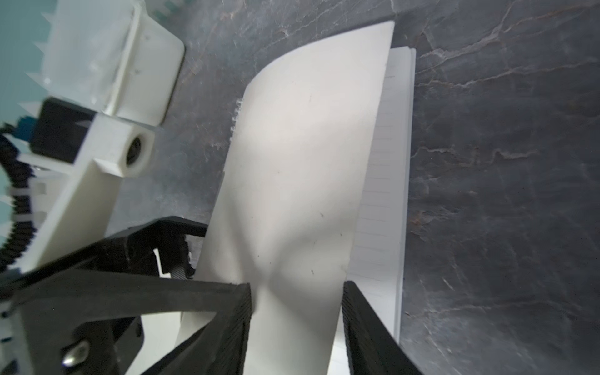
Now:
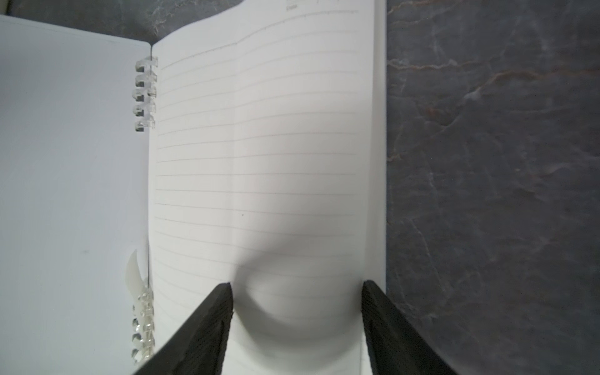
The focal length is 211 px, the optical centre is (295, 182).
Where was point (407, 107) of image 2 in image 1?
[542, 105]
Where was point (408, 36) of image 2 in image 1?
[532, 46]
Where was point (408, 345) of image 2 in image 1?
on the gripper
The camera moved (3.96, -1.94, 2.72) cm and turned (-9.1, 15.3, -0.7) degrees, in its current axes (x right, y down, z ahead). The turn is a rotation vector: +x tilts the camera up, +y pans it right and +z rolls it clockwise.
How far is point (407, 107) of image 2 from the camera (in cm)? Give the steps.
Same point in image 1: (542, 105)
Lens distortion: small
Without the rotation = (542, 105) rotated by (9.1, -15.3, 0.7) degrees = (449, 89)
Disparity in x = 449 - 407 = 42 px
Pixels from centre = 449 - 295 = 154 px
Depth = (focal length * move right - pixels from centre * move ahead) / disparity = (211 * 3.96 - 154 * 2.72) / 42 = (835.56 - 418.88) / 42 = 416.68 / 42 = 9.9 cm
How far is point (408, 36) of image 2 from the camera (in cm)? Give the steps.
Same point in image 1: (532, 46)
Lens distortion: small, but non-square pixels can throw off triangulation
Estimated depth: about 9.9 cm
